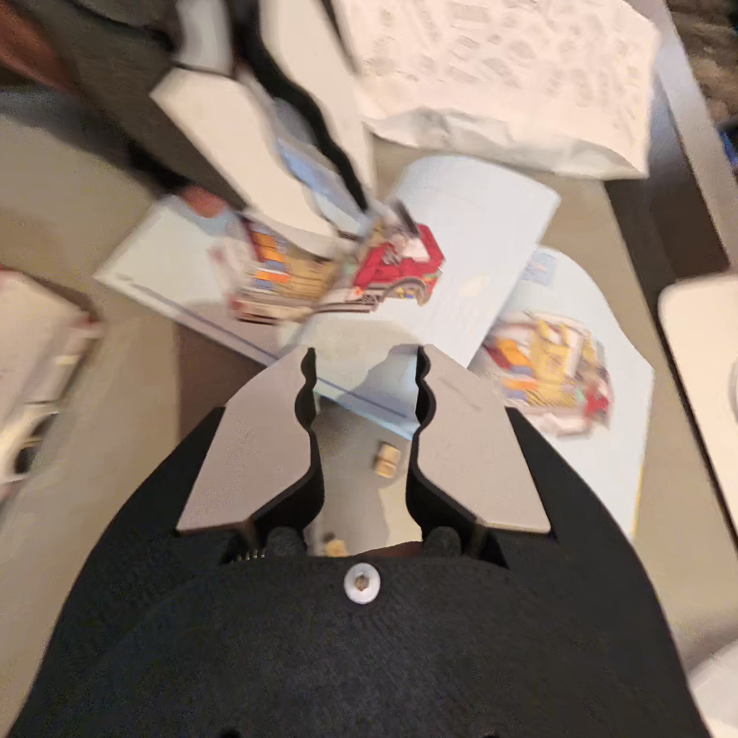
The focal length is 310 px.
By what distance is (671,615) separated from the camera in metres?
0.205

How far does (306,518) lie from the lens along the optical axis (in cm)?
7.5

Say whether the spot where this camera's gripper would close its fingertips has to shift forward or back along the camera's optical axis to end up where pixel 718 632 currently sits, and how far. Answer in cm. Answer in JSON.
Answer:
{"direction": "forward", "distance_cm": 6.8}

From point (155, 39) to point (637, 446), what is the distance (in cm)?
32.5

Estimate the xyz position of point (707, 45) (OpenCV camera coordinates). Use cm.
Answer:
(231.8, -221.0, 211.8)

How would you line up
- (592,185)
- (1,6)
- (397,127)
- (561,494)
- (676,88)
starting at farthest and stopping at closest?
(676,88)
(592,185)
(397,127)
(1,6)
(561,494)

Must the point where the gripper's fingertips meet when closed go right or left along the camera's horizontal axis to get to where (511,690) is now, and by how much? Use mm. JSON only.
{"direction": "right", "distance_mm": 19}

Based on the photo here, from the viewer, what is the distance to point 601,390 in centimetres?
19.0

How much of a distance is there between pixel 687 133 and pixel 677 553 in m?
0.392

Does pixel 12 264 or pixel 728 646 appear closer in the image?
pixel 12 264

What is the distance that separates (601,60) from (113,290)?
1.131 ft

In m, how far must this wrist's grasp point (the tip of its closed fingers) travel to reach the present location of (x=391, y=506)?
0.089

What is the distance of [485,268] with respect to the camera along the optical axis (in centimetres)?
14.2

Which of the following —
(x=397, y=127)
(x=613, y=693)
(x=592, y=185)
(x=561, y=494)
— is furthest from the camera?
(x=592, y=185)

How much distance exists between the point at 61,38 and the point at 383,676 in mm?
158

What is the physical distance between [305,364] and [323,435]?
6.5cm

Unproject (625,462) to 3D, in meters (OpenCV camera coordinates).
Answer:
(0.176, 0.064, 0.212)

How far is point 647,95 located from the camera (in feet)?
0.816

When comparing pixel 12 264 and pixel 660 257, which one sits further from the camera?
pixel 660 257

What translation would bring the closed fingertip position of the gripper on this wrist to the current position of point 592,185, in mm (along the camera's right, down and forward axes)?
(189, -146, 116)

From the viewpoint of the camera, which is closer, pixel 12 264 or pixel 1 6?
pixel 1 6

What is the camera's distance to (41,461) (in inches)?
5.28

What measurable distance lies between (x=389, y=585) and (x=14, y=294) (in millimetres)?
139

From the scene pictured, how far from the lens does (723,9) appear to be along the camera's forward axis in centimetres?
226.6

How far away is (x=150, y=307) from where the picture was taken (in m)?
0.156

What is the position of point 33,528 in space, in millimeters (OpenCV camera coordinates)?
(-140, 67, 130)

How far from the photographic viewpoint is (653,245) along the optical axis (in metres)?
0.268
